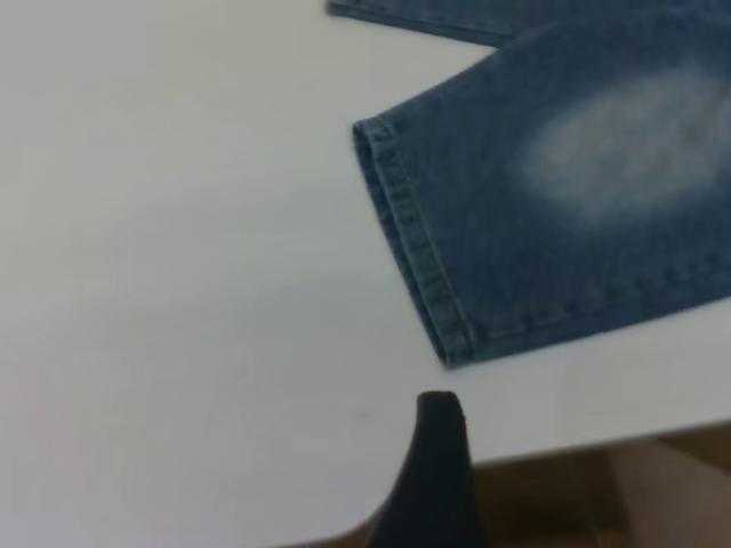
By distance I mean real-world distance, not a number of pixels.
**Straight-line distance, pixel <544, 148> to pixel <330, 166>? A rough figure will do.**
139 mm

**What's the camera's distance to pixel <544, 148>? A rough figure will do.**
454 mm

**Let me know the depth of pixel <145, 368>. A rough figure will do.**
412 mm

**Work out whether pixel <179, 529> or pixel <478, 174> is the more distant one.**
pixel <478, 174>

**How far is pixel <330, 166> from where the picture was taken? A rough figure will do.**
464 mm

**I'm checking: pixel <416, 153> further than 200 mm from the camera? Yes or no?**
yes

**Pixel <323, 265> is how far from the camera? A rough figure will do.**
436 mm

